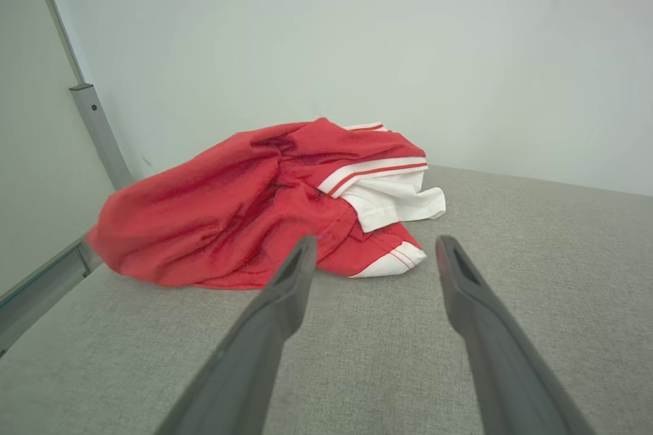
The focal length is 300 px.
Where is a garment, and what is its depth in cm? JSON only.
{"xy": [243, 203], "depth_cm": 22.4}
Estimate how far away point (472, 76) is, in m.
0.532
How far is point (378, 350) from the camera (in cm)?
20.5
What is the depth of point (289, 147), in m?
0.249
